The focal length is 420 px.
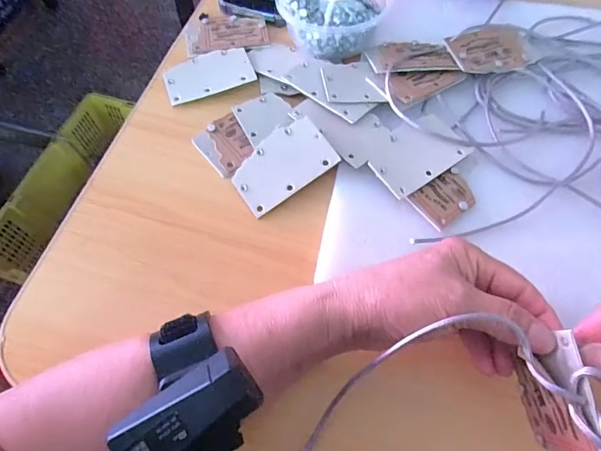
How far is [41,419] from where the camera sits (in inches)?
8.71

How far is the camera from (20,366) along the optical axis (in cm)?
28.6

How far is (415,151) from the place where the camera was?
35.9 centimetres

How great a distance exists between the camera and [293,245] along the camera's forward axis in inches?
13.38

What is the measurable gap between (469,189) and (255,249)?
7.23 inches

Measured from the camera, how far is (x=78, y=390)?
226mm

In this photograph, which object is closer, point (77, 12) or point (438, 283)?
point (438, 283)

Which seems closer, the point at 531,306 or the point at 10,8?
the point at 531,306

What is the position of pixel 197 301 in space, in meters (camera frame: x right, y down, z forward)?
(-0.078, 0.057, 0.318)

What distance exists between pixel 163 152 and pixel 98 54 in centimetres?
139.4

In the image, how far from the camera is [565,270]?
323 millimetres

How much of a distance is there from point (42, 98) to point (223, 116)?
1315 millimetres

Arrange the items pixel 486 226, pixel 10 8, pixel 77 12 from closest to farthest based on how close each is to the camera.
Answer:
pixel 486 226, pixel 10 8, pixel 77 12

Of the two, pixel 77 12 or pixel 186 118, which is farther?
pixel 77 12

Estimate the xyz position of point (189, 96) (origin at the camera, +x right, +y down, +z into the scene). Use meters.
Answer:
(-0.106, -0.123, 0.404)

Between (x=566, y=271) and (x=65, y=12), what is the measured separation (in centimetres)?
171.5

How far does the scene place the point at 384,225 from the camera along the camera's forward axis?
336 mm

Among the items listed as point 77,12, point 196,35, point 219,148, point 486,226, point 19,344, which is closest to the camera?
point 19,344

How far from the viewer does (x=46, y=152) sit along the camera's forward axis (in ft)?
3.085

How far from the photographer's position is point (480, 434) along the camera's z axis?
28.7cm

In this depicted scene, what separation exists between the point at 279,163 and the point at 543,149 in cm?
22.7

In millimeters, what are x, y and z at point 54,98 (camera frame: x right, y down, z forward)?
(-831, -429, 1420)

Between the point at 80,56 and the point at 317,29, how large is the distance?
139.4 cm
